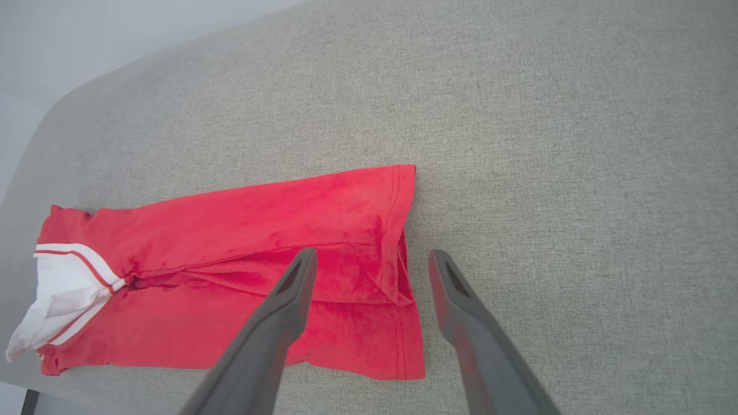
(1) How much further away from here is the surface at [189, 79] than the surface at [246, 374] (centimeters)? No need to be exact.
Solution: around 31cm
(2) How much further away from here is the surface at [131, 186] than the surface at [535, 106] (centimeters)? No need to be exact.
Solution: around 11cm
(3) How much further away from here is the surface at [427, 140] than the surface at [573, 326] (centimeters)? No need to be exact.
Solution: around 6cm
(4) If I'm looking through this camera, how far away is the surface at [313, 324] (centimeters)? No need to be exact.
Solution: around 20cm
